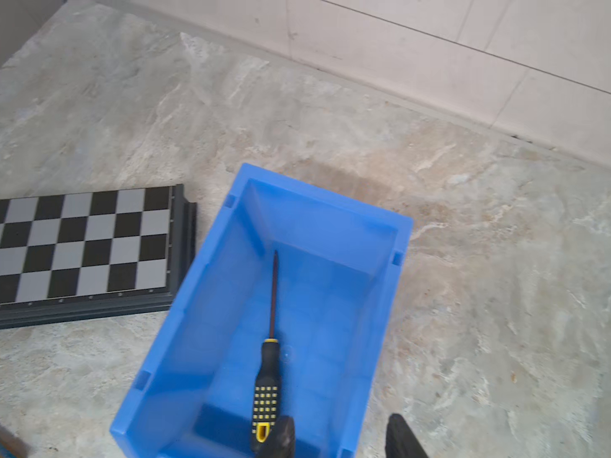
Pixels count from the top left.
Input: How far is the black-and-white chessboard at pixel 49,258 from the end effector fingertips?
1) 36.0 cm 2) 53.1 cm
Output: 1
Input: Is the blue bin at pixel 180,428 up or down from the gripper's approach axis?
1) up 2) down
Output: 2
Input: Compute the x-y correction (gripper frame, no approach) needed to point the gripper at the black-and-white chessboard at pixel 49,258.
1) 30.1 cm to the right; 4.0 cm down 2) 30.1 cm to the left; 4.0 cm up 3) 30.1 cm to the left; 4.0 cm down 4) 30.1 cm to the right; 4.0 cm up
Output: 3
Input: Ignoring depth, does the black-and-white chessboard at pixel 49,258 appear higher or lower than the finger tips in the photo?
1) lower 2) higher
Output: 2
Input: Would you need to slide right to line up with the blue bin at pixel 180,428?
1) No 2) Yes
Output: 1
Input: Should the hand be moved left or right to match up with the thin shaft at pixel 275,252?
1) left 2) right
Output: 1
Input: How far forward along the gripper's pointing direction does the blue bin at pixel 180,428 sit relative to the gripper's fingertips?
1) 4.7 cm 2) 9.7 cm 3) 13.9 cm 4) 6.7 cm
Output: 2
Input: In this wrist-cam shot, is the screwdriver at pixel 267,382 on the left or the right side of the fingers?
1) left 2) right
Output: 1
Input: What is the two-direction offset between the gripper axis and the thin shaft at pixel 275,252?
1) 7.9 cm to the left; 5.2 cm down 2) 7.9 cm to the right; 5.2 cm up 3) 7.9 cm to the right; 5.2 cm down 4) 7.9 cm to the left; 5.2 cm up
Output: 1
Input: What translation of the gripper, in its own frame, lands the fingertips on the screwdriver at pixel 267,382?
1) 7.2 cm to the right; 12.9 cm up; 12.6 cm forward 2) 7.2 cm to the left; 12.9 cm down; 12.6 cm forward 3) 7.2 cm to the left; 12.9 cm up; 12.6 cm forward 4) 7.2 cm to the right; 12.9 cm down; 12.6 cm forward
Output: 2
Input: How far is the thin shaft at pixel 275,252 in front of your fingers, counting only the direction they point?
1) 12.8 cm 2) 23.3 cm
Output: 2
